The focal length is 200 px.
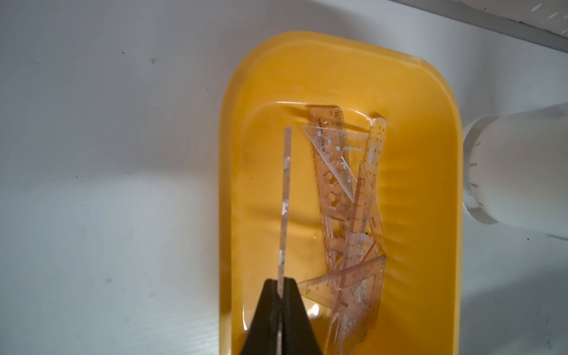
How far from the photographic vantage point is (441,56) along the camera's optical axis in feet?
0.744

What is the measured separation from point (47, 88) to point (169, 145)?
7.5cm

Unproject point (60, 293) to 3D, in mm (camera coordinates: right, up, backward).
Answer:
(-141, -72, -127)

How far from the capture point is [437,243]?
15.2 cm

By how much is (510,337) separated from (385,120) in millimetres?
360

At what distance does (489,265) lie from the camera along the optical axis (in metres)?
0.263

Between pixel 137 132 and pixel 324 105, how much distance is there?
0.145 metres

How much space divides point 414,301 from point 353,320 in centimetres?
5.3

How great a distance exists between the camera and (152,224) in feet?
0.466

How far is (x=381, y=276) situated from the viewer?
0.624ft

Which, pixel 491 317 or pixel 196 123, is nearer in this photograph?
pixel 196 123

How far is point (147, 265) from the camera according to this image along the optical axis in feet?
0.464

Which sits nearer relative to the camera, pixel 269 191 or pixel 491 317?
pixel 269 191

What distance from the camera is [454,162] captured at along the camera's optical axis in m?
0.141

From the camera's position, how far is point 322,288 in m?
0.180

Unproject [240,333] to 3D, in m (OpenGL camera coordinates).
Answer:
(-0.032, -0.119, -0.158)

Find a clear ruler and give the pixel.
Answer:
(285, 200)
